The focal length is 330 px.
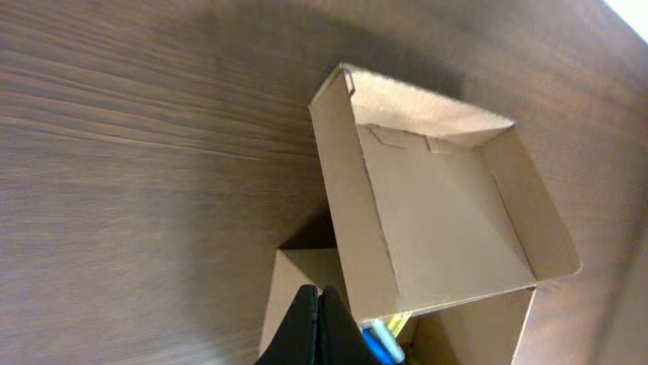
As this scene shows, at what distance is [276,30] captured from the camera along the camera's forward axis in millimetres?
212

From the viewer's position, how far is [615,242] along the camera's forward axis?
0.672 metres

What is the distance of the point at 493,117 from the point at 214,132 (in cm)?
22.1

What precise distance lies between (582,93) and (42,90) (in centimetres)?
57.8

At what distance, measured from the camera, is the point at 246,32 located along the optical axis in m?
0.203

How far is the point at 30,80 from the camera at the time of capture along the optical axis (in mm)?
156

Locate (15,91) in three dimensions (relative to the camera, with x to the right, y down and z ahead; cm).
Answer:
(-14.7, -4.3, 15.4)

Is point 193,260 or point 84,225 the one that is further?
point 193,260

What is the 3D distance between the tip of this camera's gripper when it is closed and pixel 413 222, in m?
0.137

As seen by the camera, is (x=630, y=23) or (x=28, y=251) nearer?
(x=28, y=251)

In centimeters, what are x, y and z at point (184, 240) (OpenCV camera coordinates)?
(-9.1, 3.7, 21.1)

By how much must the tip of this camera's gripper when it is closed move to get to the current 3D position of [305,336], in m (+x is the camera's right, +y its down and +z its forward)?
(-0.003, -0.004, -0.031)

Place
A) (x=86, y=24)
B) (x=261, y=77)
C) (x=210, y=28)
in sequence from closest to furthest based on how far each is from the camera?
(x=86, y=24)
(x=210, y=28)
(x=261, y=77)

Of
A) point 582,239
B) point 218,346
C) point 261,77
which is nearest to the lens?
point 261,77

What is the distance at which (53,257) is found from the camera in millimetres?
176

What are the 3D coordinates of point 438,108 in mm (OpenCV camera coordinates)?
(84, -55, 244)

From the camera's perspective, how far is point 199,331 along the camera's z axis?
0.231m

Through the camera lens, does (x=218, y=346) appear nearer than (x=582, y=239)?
Yes

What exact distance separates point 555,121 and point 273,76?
395 mm

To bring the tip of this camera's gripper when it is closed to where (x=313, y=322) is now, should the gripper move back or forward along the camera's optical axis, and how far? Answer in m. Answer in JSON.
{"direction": "back", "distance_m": 0.025}

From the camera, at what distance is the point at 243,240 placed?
233 mm

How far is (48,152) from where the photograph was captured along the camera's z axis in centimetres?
16.5

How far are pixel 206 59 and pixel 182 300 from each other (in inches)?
6.15

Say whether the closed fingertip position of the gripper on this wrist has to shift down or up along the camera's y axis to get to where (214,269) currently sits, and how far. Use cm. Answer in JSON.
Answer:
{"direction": "down", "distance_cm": 2.5}

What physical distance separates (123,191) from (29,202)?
4.1 centimetres

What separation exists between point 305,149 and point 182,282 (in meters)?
0.123

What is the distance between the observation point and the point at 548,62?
0.386 m
